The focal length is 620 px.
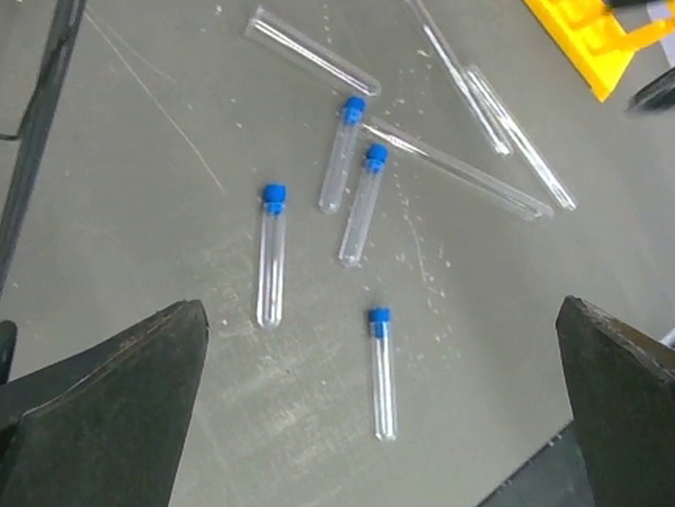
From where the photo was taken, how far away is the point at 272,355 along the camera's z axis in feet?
1.220

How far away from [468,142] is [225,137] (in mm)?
196

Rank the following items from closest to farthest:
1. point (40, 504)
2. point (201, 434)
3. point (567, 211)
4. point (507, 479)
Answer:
point (40, 504)
point (201, 434)
point (507, 479)
point (567, 211)

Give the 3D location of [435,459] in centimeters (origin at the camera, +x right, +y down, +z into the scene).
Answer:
(6.6, 13.8, 41.3)

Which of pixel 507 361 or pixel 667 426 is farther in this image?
pixel 507 361

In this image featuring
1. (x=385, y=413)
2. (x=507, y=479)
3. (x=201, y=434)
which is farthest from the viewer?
(x=507, y=479)

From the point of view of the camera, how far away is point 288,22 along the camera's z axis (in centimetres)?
41.4

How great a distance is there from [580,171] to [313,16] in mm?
272

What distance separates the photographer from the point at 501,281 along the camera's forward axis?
1.529 feet

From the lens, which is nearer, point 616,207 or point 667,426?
point 667,426

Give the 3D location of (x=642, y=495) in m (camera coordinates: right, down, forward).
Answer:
(0.050, 0.040, 0.098)

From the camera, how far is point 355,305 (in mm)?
403

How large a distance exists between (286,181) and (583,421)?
291 mm

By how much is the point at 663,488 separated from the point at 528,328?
393 mm

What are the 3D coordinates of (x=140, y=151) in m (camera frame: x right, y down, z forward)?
(-0.112, -0.058, 0.355)

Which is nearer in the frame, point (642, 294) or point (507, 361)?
point (507, 361)

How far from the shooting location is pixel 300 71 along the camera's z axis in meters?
0.413

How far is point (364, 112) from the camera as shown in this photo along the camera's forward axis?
16.99 inches

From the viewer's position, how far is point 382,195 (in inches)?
16.82

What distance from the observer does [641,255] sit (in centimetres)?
55.2

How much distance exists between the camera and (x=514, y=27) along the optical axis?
52.0 cm

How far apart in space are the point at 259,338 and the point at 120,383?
26.6 cm

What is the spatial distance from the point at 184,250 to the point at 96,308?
5.7cm
